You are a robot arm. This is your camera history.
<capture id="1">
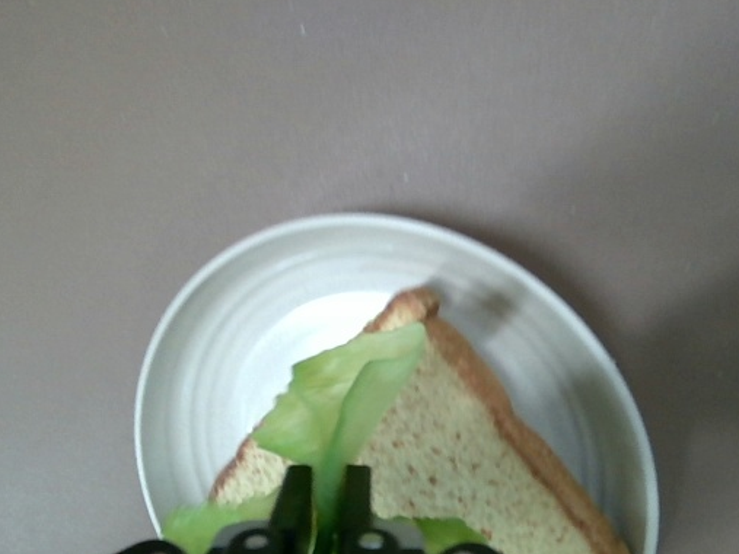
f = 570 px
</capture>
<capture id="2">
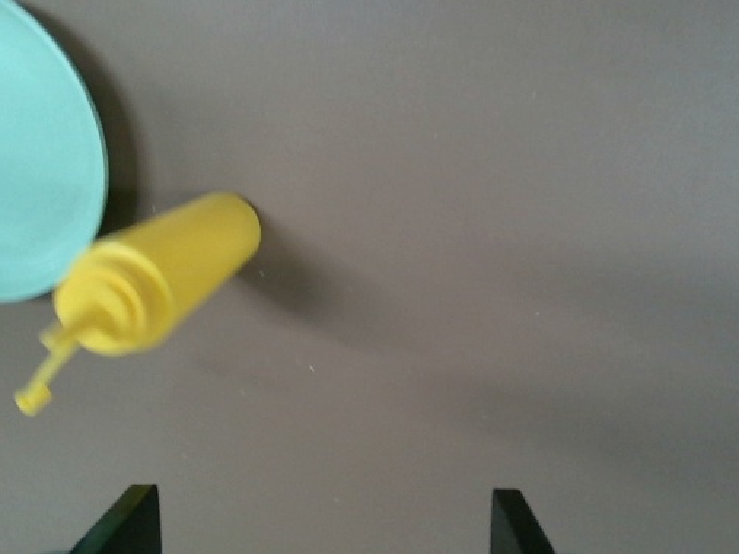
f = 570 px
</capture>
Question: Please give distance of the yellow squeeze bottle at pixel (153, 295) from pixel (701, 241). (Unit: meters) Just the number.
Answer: 0.292

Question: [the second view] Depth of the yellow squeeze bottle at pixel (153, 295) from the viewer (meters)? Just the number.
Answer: 0.230

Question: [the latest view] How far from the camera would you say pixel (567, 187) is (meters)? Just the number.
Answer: 0.322

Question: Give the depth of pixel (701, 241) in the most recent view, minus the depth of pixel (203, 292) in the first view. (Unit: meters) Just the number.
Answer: 0.104

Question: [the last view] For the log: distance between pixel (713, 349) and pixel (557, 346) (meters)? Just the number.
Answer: 0.091

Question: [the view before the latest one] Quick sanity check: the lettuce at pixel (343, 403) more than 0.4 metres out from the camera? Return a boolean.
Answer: False

